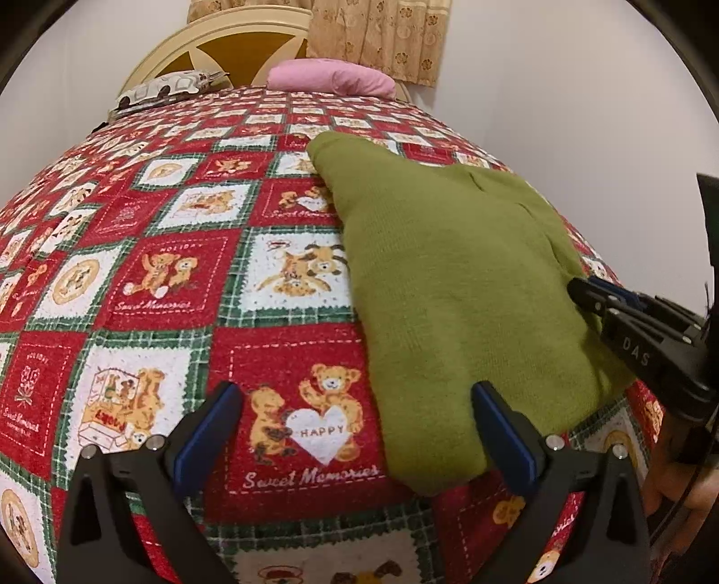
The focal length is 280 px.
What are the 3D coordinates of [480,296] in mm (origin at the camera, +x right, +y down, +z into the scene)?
(60, -5, 119)

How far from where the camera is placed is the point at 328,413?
110 millimetres

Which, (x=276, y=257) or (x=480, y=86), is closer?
(x=276, y=257)

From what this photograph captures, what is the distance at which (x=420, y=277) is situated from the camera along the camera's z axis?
0.123m

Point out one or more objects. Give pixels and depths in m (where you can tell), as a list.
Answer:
- patterned pillow [166, 90]
- pink pillow [332, 78]: 0.791 m
- cream headboard [234, 35]
- bed [179, 269]: 0.152 m

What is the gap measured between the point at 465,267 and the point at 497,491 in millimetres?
109

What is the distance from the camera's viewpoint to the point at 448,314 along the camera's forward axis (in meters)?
0.115

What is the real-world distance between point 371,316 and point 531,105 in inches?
70.66

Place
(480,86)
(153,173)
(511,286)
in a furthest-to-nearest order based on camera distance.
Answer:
(480,86), (153,173), (511,286)

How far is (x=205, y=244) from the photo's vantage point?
0.171 metres

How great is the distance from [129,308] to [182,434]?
0.106 meters

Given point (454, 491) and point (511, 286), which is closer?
point (454, 491)

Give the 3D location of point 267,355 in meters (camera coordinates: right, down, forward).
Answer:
(-0.040, 0.023, 0.124)

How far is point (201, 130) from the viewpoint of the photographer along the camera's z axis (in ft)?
1.230

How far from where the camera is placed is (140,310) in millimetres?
127

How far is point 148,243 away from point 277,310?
127 mm

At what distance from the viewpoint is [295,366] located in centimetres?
12.2

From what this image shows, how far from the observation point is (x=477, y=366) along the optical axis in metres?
0.106
